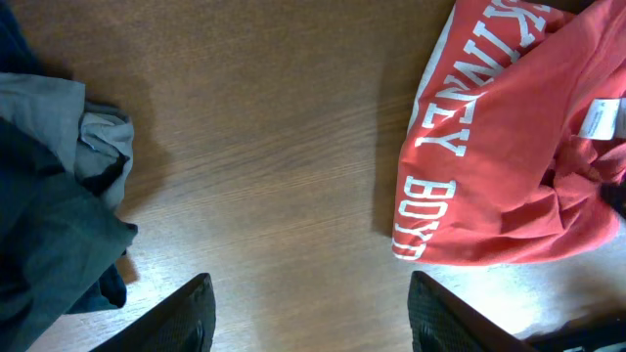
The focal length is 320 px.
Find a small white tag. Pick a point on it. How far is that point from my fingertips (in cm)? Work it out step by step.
Where the fingertips would meet: at (311, 288), depth ≈ 9.5 cm
Small white tag: at (599, 125), depth ≈ 25.6 cm
Ahead = object depth - fingertip depth = 25.6 - 9.5 = 16.1 cm
Right of the fingertips ≈ 23.3 cm
Down from the fingertips ≈ -7.5 cm
Distance = √(ahead² + right² + down²) = √(16.1² + 23.3² + (-7.5)²) = 29.3 cm
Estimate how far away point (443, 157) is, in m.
0.263
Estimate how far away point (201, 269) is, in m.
0.322
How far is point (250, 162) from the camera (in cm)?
28.6
